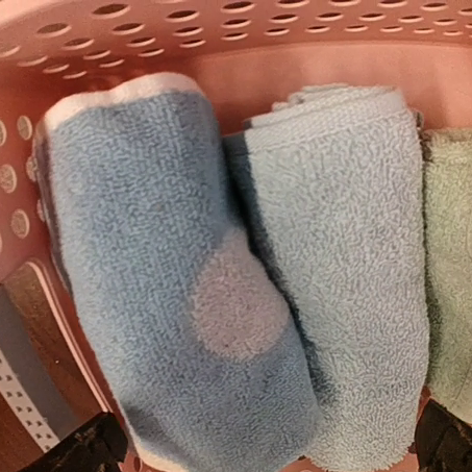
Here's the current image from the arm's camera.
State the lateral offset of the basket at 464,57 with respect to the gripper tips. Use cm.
right: 9.7

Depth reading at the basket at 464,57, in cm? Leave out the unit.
14.0

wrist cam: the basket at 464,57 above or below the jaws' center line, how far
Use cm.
up: 11.8

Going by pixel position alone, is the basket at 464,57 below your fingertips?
no

